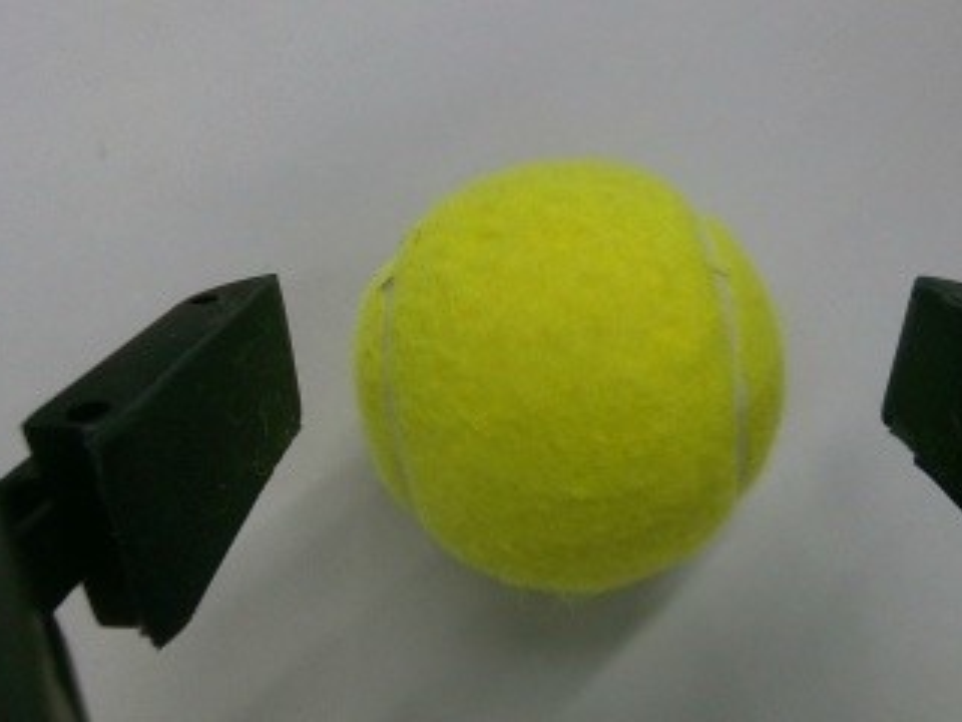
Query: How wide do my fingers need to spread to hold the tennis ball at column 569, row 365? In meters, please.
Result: Somewhere near 0.052m.
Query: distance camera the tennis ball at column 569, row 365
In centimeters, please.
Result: That's 7.0cm.
